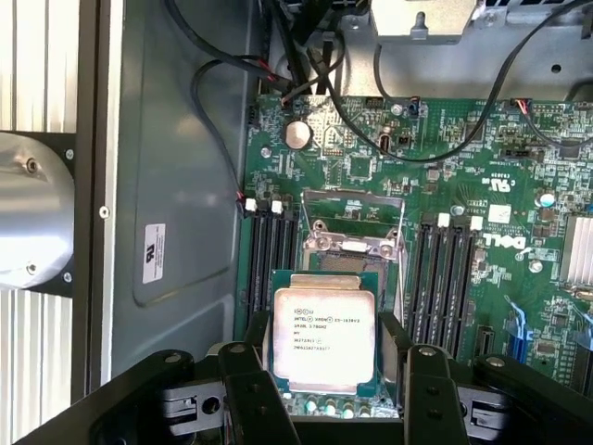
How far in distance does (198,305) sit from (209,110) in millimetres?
129

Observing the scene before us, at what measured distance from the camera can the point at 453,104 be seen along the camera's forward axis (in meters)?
0.25

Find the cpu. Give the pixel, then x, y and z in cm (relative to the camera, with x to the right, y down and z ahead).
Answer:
[321,334], at (1.0, 4.1, 13.8)

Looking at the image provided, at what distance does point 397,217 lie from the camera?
0.869ft

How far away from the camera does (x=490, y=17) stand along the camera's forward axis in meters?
0.25

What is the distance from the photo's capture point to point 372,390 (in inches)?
5.37

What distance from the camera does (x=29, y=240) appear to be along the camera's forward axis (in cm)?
32.5

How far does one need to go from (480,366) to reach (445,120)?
0.647 ft

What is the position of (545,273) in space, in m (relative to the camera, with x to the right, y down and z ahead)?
(0.168, 0.032, 0.243)

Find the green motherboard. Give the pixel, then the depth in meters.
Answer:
(463, 167), 0.251 meters

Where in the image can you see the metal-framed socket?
(354, 263)

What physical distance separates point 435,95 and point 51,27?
1.190ft

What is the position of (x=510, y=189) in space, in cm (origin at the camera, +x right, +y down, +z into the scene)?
(14.5, -2.5, 24.5)

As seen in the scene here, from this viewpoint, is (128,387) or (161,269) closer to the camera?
(128,387)

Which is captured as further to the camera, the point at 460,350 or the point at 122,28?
the point at 460,350

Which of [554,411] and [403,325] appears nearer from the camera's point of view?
[554,411]

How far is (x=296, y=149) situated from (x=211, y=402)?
21.0cm

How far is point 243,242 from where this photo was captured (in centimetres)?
29.5

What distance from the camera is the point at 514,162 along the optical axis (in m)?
0.24

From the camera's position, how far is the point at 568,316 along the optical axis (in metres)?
0.24
